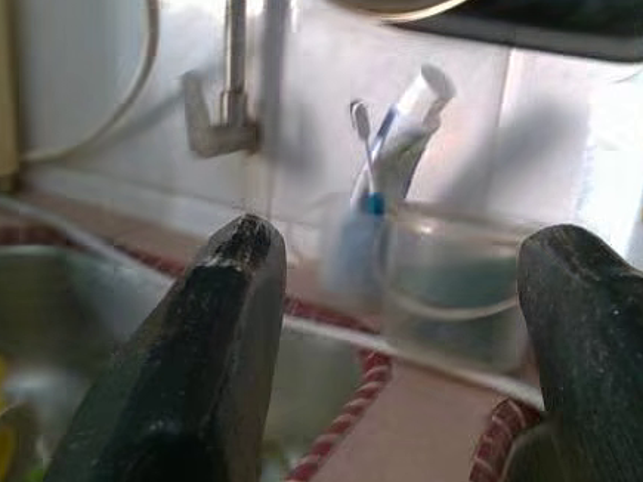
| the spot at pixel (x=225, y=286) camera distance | 7.5 centimetres. |
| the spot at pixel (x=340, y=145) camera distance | 49.4 centimetres. |
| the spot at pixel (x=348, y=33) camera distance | 46.5 centimetres. |
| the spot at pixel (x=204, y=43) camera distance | 52.9 centimetres. |
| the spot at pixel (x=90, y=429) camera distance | 6.0 centimetres. |
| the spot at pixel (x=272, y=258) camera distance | 9.1 centimetres. |
